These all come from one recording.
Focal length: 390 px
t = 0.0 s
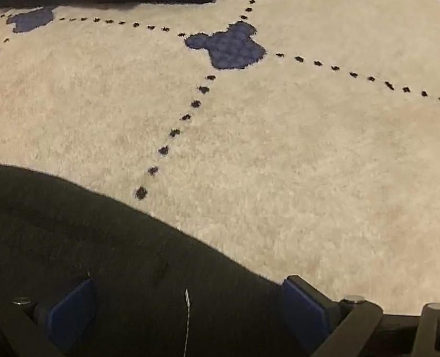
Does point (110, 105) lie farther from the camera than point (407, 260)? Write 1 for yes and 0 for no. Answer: 1
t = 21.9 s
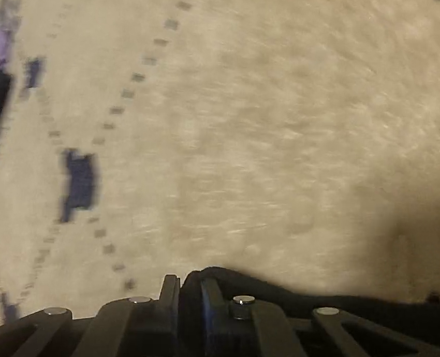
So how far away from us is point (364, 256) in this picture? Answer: 13.9 centimeters.
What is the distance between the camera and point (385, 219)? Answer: 13.6 centimeters.
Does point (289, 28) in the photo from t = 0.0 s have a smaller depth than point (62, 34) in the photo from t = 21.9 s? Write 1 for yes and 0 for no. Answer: 1
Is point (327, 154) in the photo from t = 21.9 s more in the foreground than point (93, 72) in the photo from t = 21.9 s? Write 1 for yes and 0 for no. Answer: 1
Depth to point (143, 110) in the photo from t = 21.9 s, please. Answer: 24.5 centimeters.
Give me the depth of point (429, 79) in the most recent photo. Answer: 13.1 centimeters.
